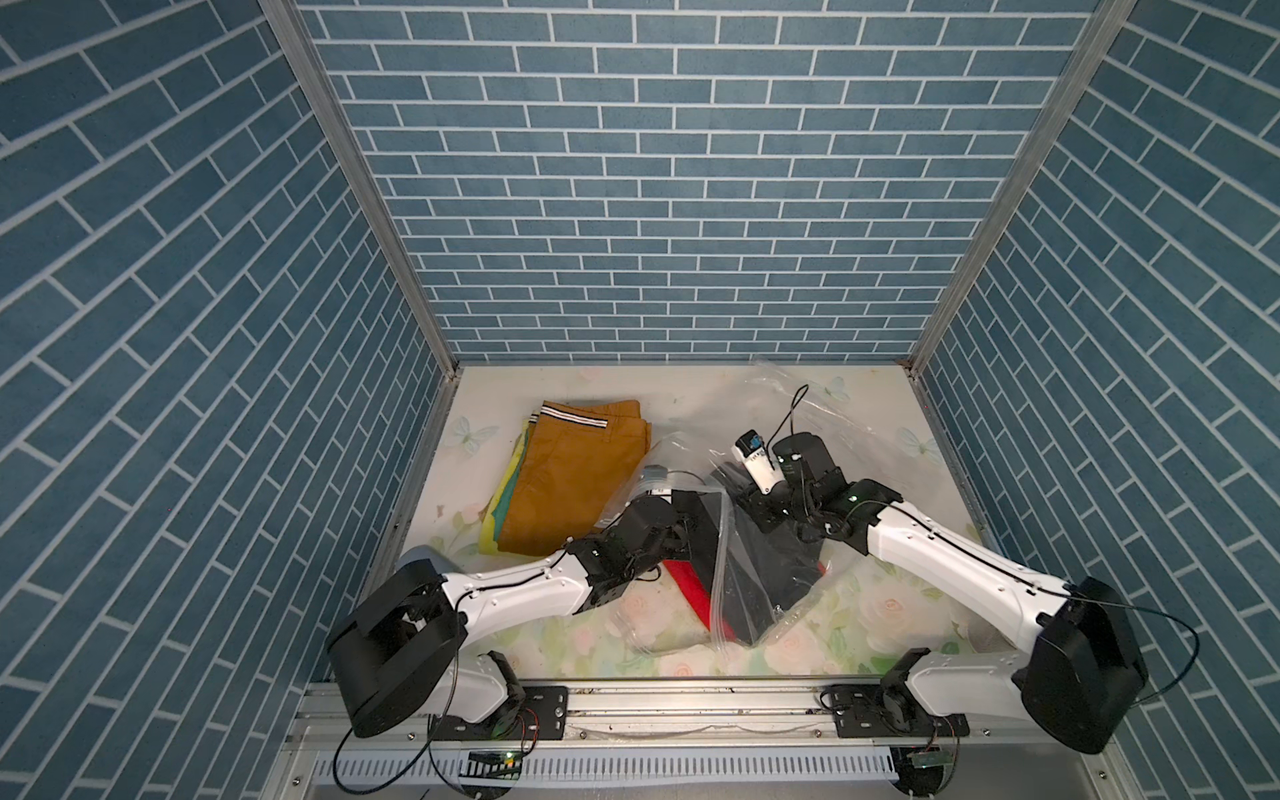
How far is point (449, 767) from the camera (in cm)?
71.2
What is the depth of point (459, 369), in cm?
125.2
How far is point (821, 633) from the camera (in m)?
0.834
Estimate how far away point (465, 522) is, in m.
0.960
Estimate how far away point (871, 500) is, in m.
0.590
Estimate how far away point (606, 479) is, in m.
0.916
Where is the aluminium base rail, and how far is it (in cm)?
(639, 727), 74.4 cm
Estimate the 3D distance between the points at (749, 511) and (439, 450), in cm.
68.7
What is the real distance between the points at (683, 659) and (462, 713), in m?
0.350
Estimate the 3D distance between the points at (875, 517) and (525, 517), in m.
0.572
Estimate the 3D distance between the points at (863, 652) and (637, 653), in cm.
37.7
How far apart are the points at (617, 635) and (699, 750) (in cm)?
20.6
